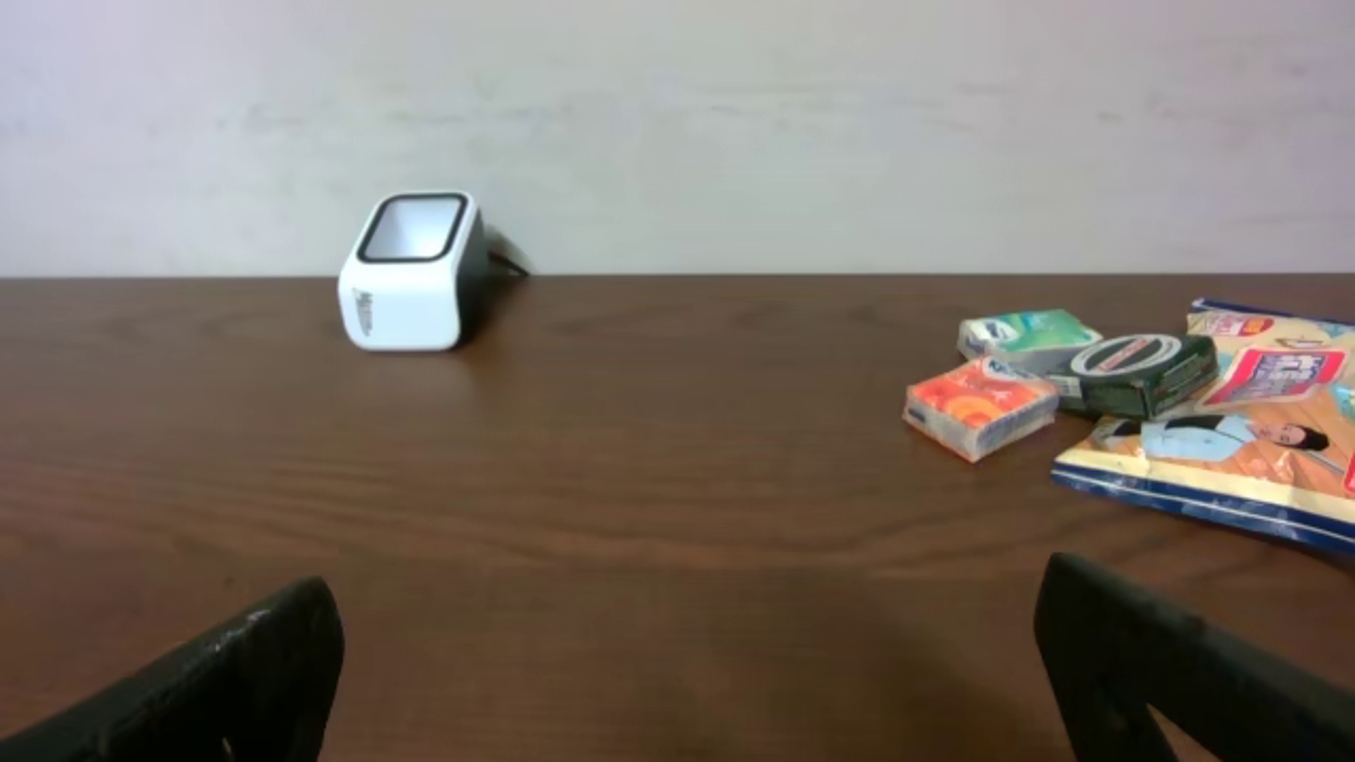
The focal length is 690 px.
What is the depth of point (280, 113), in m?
0.570
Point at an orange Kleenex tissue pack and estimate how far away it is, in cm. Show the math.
Position in the image: (985, 403)
Edges: (924, 431), (1045, 381)
Span in pixels = sqrt((1045 - 924)^2 + (431 - 381)^2) = 131 px
True span ≈ 7.6 cm
Depth = focal length * true span / span in pixels = 690 * 7.6 / 131 = 40.0 cm
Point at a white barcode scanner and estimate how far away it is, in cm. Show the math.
Position in the image: (416, 267)
Edges: (341, 270), (488, 270)
Span in pixels = 488 - 341 = 147 px
True span ≈ 10.7 cm
Depth = focal length * true span / span in pixels = 690 * 10.7 / 147 = 50.2 cm
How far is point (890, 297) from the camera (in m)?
0.562
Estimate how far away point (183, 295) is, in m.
0.635
